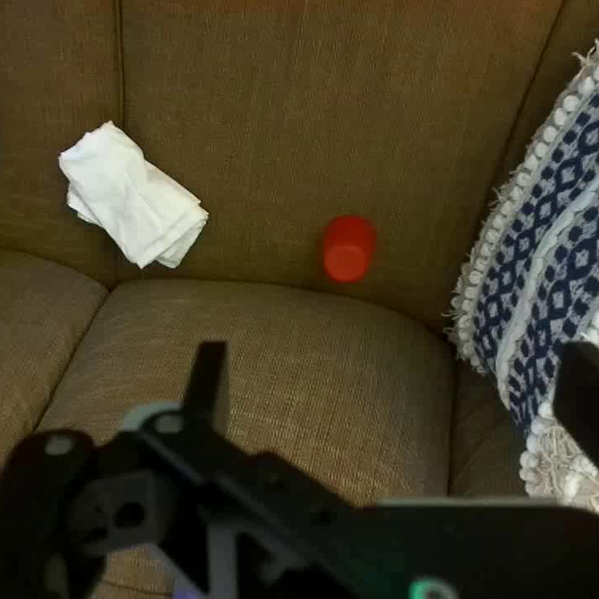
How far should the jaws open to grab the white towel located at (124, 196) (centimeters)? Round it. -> 11cm
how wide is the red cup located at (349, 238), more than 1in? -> Yep
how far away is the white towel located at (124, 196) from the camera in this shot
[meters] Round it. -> 0.84m
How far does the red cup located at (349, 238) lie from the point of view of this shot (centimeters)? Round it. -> 79cm
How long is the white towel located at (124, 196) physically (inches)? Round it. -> 8in
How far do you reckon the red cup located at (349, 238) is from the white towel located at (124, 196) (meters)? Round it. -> 0.31m
